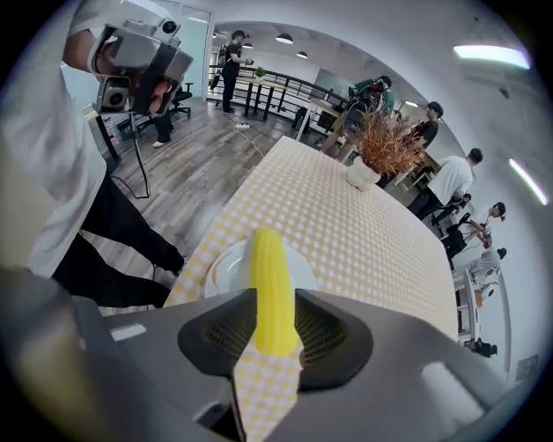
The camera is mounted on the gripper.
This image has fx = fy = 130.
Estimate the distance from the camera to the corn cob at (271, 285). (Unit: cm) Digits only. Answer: 15.1
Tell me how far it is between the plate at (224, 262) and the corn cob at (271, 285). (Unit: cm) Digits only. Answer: 7.0
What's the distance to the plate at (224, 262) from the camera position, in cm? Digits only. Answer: 16.9
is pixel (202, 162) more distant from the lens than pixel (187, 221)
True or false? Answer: True.
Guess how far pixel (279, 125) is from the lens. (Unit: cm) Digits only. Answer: 235.7
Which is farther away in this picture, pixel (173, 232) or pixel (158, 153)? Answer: pixel (158, 153)
